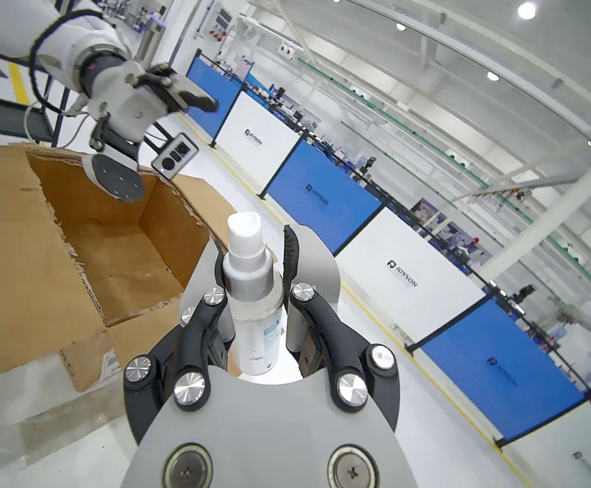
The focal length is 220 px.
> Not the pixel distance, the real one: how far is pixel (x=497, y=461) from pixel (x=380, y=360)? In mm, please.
3674 mm or so.
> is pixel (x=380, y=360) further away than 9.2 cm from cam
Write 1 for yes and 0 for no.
0
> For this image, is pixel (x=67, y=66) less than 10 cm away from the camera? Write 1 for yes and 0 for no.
0
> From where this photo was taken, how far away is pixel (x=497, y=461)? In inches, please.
Maybe 78.1 in.
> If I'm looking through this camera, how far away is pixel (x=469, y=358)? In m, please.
It's 2.335 m away.
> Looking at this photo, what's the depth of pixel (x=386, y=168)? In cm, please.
About 540.4 cm.
